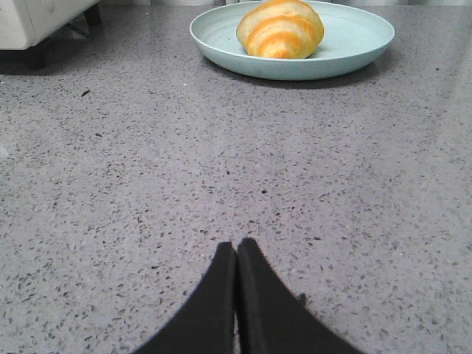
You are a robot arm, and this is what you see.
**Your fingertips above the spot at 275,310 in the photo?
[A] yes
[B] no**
A

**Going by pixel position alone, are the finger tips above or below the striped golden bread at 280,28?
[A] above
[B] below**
B

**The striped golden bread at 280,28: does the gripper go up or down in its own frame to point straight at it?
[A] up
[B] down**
A

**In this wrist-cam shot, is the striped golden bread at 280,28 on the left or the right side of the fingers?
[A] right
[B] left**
A

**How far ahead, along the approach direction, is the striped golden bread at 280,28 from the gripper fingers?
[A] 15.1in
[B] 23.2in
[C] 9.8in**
C

